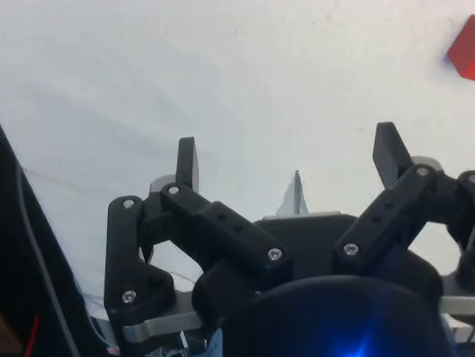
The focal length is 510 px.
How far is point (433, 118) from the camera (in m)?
0.643
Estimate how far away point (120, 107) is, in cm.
63.0
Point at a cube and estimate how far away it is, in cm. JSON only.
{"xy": [474, 51], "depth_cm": 52.7}
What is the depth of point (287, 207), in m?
0.760
